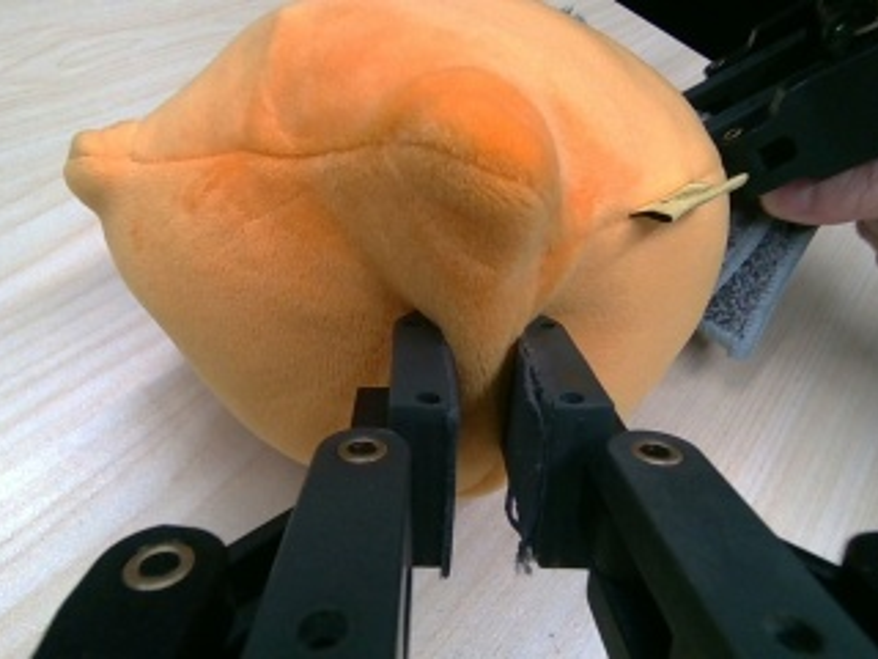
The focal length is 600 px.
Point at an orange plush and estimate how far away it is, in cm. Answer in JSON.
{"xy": [404, 157], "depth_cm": 8.3}
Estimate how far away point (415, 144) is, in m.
0.082
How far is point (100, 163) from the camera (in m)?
0.109
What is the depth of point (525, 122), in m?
0.083
